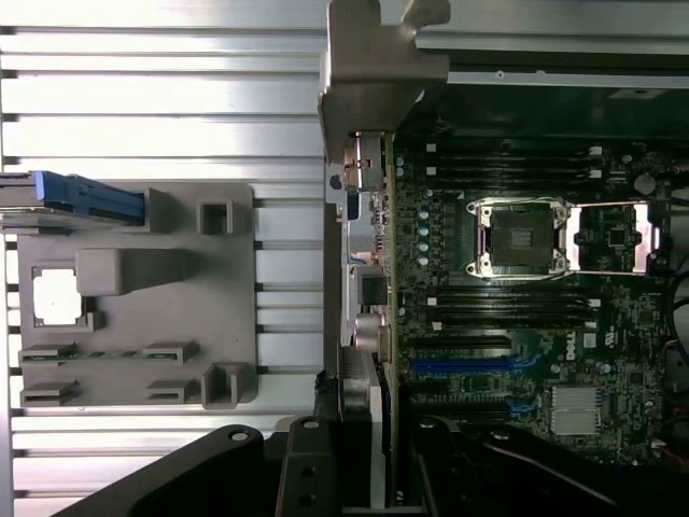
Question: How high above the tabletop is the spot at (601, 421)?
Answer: 1.5 centimetres

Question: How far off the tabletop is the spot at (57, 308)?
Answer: 2.3 centimetres

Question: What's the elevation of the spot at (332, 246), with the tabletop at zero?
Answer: 1.5 centimetres

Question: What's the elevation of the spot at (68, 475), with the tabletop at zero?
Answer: 0.0 centimetres

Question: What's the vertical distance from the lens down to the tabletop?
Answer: 40.1 centimetres

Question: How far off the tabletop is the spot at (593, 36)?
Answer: 0.0 centimetres

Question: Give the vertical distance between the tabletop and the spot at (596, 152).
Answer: 3.2 centimetres

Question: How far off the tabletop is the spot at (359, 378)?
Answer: 27.3 centimetres

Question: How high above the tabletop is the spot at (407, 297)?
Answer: 1.6 centimetres

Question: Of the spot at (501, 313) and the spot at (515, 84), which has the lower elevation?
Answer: the spot at (501, 313)

